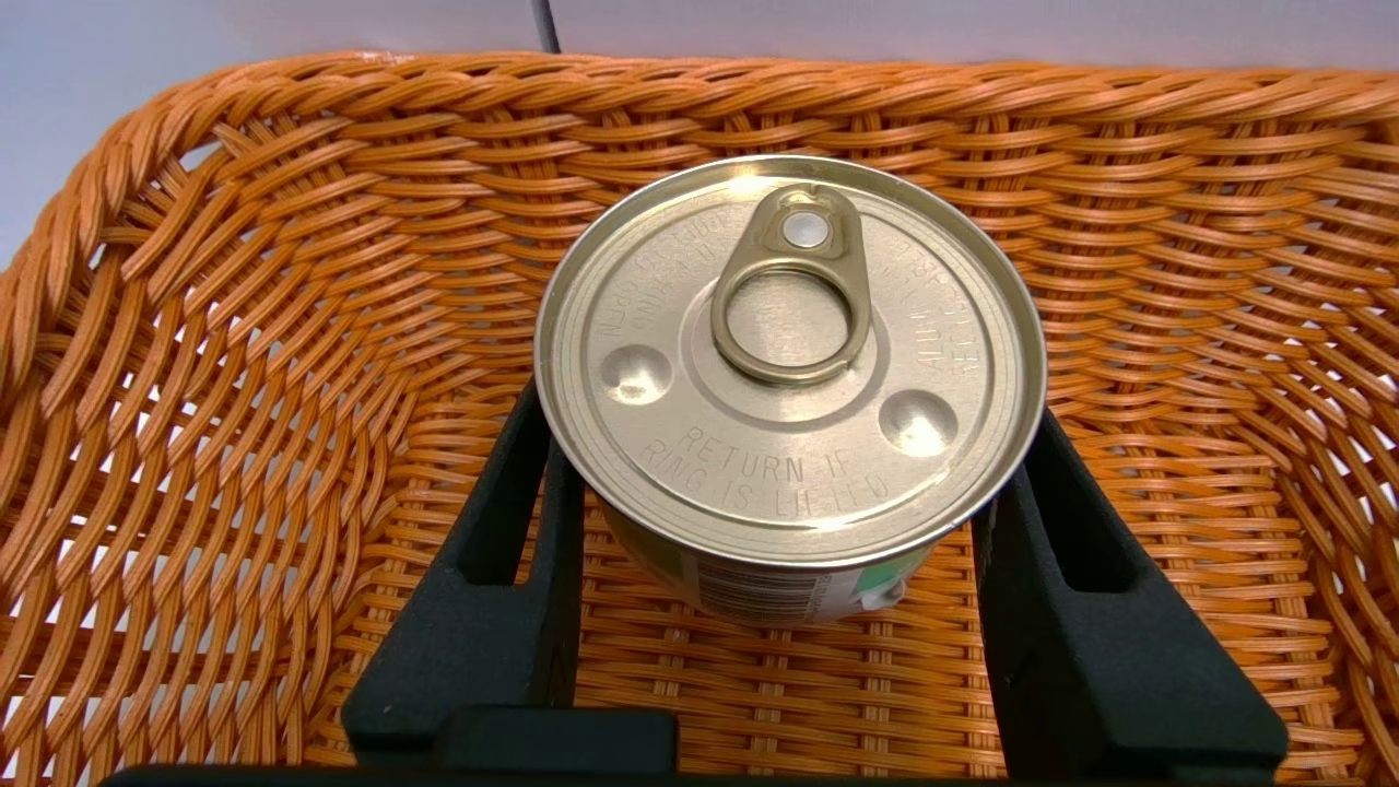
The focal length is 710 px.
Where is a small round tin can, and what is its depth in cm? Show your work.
Pixel: (789, 340)
Edges: (607, 212), (954, 527)
Apparent size = sqrt((954 - 607)**2 + (527 - 212)**2) = 469 px
Real size ~ 6.6 cm
Distance = focal length * real size / apparent size = 710 * 6.6 / 469 = 10.0 cm
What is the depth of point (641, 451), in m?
0.090
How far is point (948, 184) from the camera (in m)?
0.151
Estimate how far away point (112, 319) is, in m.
0.132
